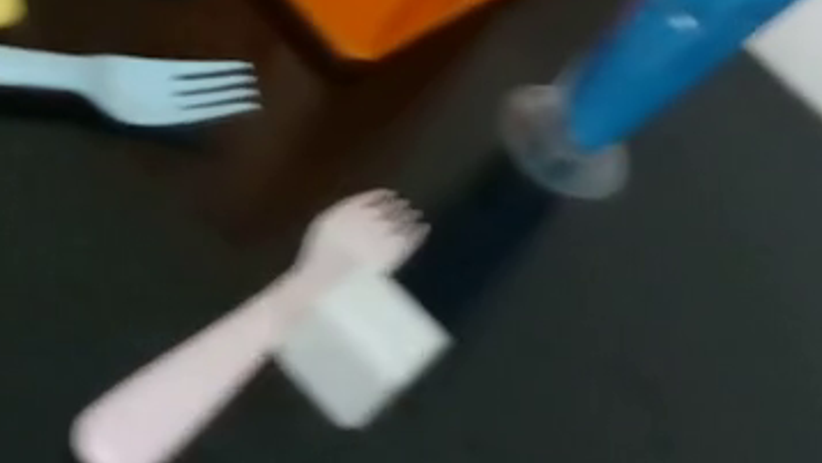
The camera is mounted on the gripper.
Any idea how wide the white block seen at x=364, y=339 is (mm)?
Answer: 41 millimetres
